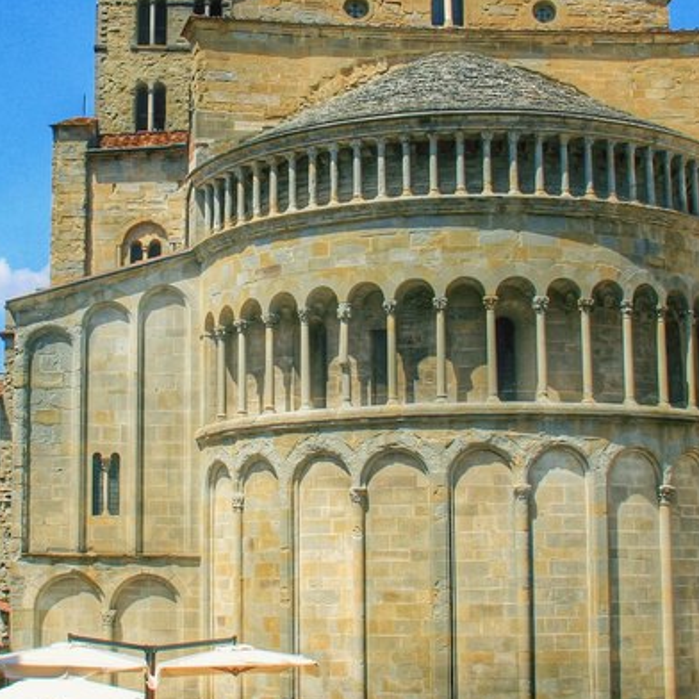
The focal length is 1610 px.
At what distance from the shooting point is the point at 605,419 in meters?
29.8

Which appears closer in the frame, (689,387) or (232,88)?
(689,387)

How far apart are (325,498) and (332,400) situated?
6.12 ft

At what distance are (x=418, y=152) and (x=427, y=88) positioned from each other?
2235mm

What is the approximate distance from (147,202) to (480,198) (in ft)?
71.3

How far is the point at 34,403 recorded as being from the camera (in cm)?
3433

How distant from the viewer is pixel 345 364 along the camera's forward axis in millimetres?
30273

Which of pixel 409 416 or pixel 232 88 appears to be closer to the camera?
pixel 409 416

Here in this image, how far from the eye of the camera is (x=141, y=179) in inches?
1959

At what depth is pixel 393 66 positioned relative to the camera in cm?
3825

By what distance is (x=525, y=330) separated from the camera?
30.5 metres

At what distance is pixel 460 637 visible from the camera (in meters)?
29.0

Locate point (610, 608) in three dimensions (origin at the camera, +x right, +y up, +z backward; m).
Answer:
(4.76, -4.72, -29.31)

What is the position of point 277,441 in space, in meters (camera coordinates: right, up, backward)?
(-1.38, -1.75, -30.83)

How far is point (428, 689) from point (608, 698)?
325 centimetres

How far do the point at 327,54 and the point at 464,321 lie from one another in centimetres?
1062

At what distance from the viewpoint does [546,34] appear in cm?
3865

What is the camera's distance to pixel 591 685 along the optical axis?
29021 millimetres

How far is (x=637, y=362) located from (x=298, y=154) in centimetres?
767

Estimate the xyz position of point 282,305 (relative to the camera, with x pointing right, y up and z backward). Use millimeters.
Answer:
(-1302, 852, -31349)
